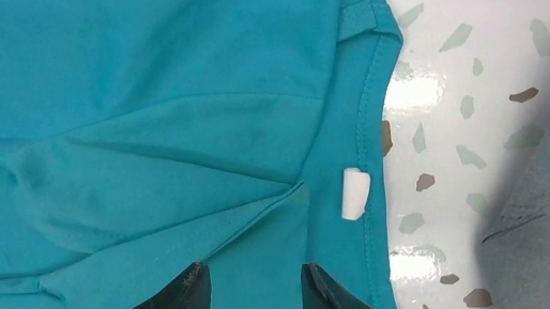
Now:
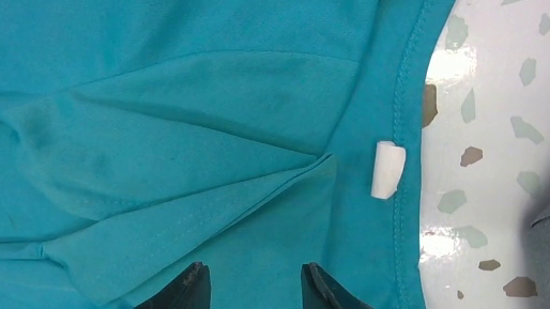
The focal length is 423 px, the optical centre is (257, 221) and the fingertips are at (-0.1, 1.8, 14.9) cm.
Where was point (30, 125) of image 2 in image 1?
[26, 168]
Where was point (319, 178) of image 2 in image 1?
[294, 204]
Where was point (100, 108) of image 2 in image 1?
[91, 150]
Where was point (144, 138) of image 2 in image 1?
[133, 175]
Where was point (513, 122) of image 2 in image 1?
[458, 150]
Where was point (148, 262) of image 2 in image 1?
[140, 289]
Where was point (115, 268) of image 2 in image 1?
[109, 297]
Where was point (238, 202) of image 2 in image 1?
[222, 229]
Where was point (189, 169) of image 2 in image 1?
[176, 201]
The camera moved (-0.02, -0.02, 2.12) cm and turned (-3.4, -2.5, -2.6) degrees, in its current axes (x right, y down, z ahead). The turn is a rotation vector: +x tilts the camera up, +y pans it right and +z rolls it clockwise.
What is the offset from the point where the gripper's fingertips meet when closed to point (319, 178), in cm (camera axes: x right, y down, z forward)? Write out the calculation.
Match in image 1: (294, 204)
Lens distortion: small
Corrected for the turn = (294, 204) rotated by (3.4, 2.5, 2.6) degrees = (314, 181)
Disparity in x = 314 - 319 = -5 px, too small to triangulate
Estimated depth ≈ 20.5 cm
Right of the camera = (x - centre x) × depth / focal length = (319 - 257) × 20.5 / 423 = 3.0 cm
Down from the camera = (y - centre y) × depth / focal length = (178 - 221) × 20.5 / 423 = -2.1 cm
Offset = (right, down, depth) - fingertips = (3.0, -2.1, 20.5) - (-0.1, 1.8, 14.9) = (3.1, -3.9, 5.6) cm
Would closing now pinch that exact spot? no
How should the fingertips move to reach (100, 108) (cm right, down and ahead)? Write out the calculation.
Match in image 1: (91, 150)
Lens distortion: small
Corrected for the turn = (91, 150) rotated by (3.4, 2.5, 2.6) degrees = (114, 118)
Disparity in x = 114 - 100 = 14 px
Pixels from centre = 114 - 257 = -143 px
Depth = (focal length × move right - pixels from centre × move ahead) / disparity = (423 × (-0.02) - (-143) × 2.12) / 14 = (-8.46 - (-303.16)) / 14 = 294.7 / 14 = 21.1 cm
Right of the camera = (x - centre x) × depth / focal length = (100 - 257) × 21.1 / 423 = -7.8 cm
Down from the camera = (y - centre y) × depth / focal length = (108 - 221) × 21.1 / 423 = -5.6 cm
Offset = (right, down, depth) - fingertips = (-7.8, -5.6, 21.1) - (-0.1, 1.8, 14.9) = (-7.7, -7.4, 6.2) cm
Would closing now pinch that exact spot? no
